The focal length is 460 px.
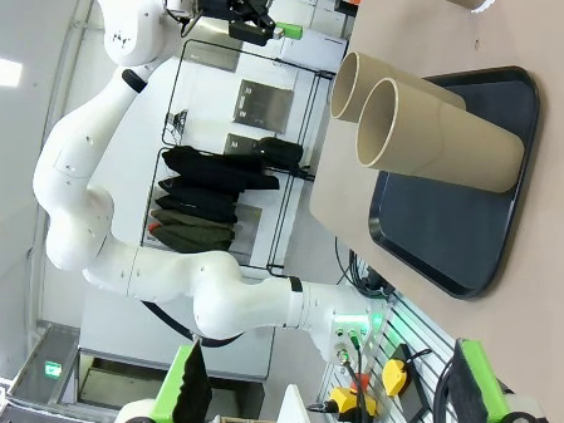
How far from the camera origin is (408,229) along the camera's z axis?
0.632 m

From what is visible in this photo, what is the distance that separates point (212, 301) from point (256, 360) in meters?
3.897

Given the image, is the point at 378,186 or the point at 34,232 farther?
the point at 34,232

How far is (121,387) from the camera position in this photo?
4.826 meters

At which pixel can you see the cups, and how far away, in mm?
(447, 141), 388 mm

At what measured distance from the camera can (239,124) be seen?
425.8 cm

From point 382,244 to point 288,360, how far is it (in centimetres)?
359.8

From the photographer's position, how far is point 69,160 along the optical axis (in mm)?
706

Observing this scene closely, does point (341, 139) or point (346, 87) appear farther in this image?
point (341, 139)

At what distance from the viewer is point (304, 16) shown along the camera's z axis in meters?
4.092

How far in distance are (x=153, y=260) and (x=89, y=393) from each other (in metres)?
4.710

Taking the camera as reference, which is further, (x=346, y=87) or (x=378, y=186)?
(x=378, y=186)

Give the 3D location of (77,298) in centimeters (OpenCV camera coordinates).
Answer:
(-215.4, 89.0, 439.3)

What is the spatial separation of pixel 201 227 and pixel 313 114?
4.959 ft

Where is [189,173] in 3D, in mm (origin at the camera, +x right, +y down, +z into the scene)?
(-812, -328, 3912)

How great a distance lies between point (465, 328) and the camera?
0.460 m

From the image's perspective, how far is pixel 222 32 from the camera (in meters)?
4.053

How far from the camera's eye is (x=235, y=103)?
4.227m
